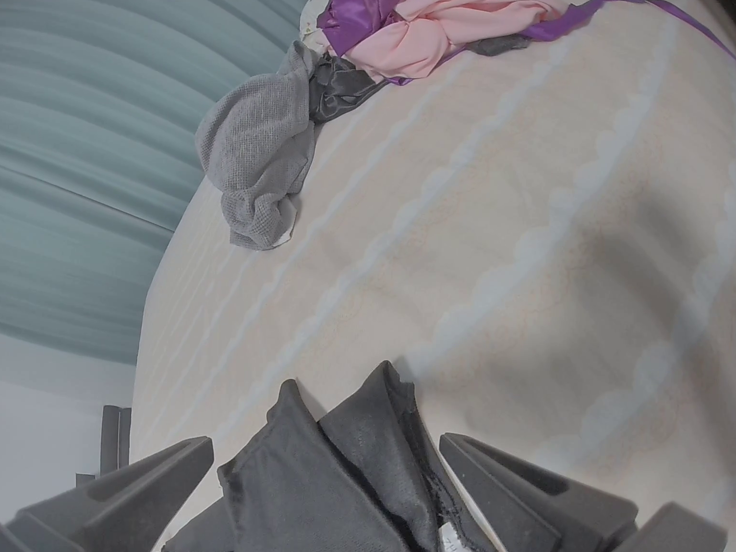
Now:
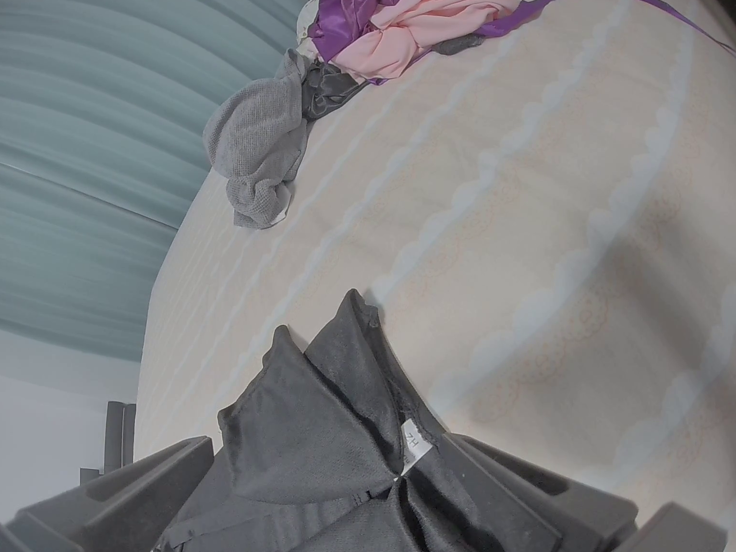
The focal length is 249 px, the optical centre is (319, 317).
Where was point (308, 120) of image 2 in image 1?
[316, 122]
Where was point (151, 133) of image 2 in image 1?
[147, 133]
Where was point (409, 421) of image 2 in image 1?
[448, 525]
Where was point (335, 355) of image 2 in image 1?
[360, 438]
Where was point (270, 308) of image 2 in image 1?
[273, 351]
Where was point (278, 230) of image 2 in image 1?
[282, 255]
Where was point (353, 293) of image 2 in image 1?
[386, 367]
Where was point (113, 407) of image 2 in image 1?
[109, 411]
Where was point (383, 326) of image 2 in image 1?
[420, 408]
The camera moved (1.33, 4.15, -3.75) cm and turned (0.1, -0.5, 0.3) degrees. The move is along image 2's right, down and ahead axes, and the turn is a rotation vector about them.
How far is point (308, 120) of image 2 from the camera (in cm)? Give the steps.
Match in image 1: (316, 122)
Lens distortion: too large to triangulate
Estimated depth: about 31.8 cm
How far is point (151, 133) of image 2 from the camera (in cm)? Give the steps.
Match in image 1: (147, 133)
Lens distortion: too large to triangulate
Estimated depth: about 95.9 cm
